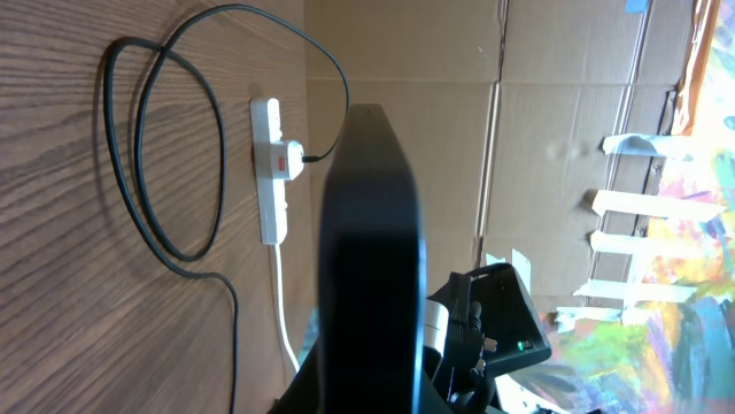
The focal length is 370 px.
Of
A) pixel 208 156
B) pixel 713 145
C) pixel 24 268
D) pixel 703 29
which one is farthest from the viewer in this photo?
pixel 713 145

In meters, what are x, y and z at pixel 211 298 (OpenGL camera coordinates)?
(-0.159, -0.092, -0.378)

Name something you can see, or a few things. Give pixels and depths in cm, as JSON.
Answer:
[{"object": "phone", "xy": [368, 231], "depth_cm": 5.5}, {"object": "socket", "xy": [267, 213], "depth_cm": 53.2}, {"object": "cardboard wall", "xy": [517, 138], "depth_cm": 89.5}]

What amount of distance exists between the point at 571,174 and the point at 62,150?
3.222 ft

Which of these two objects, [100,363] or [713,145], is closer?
[100,363]

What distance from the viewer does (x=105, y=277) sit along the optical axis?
0.227 metres

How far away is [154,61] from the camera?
27.4 cm

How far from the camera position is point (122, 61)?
240mm

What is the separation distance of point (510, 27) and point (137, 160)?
827 millimetres

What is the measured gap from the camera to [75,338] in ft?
0.671

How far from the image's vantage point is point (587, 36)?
0.822 m

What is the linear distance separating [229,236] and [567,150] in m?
0.819

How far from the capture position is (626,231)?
37.82 inches

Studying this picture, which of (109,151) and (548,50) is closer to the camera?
(109,151)

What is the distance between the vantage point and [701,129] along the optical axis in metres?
0.877

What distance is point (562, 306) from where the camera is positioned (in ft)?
3.387

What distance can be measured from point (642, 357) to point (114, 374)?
1.325m

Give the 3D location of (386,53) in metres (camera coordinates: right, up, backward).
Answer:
(0.041, 0.348, -0.843)
